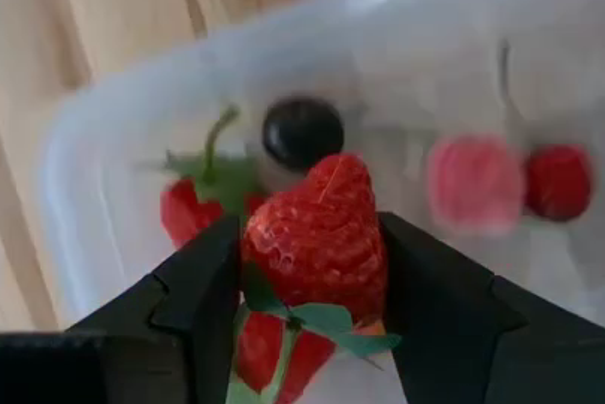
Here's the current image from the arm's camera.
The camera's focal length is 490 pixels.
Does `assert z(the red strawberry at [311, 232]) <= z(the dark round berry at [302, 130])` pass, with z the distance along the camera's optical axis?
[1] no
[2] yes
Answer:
[2] yes
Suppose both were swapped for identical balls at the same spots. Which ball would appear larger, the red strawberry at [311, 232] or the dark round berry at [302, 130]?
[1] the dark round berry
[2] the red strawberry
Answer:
[2] the red strawberry
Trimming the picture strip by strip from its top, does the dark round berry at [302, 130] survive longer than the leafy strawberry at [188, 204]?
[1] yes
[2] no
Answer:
[2] no
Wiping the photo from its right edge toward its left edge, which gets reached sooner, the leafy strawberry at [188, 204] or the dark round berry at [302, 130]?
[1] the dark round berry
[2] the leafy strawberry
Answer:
[1] the dark round berry
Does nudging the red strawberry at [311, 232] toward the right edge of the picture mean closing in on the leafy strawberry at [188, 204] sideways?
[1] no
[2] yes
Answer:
[1] no
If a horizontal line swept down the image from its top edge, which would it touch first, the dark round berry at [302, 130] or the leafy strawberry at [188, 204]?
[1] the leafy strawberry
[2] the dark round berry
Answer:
[2] the dark round berry
